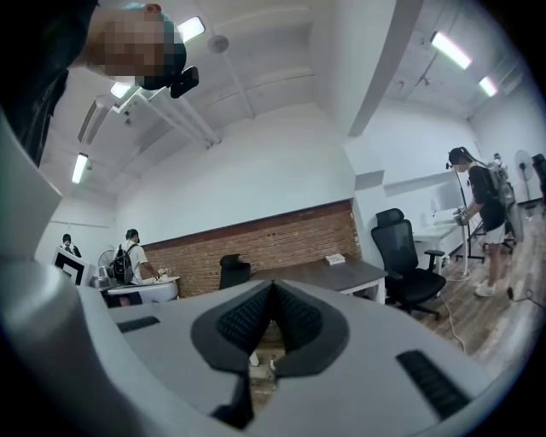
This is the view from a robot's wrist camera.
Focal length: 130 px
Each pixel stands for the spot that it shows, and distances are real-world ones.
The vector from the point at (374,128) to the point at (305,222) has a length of 1.8 meters.
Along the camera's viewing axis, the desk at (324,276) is 1.0 meters out.
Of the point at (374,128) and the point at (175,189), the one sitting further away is the point at (175,189).
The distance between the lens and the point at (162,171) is 2.0 meters.
